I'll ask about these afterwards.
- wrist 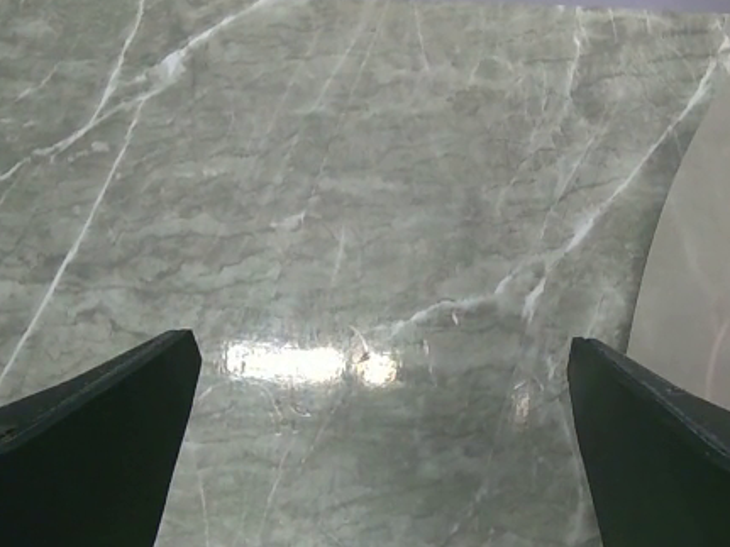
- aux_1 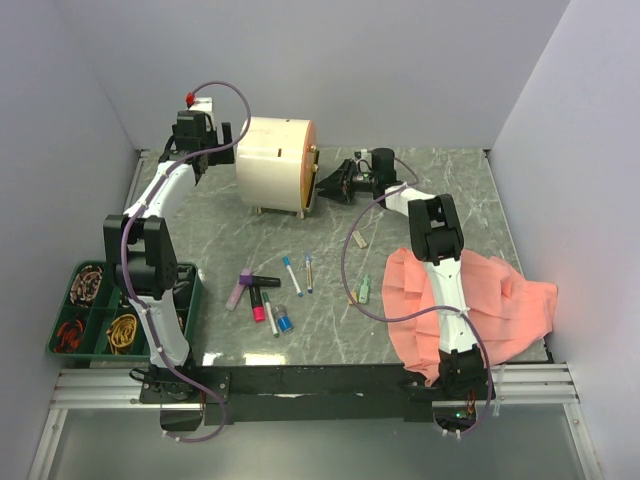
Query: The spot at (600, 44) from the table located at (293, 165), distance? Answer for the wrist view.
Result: 0.166 m.
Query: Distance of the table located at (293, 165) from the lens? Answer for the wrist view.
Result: 0.332 m.
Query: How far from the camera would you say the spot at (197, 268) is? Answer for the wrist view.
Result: 0.329 m.
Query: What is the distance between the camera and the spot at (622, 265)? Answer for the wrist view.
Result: 0.311 m.
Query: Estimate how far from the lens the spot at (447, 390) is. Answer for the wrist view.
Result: 0.310 m.
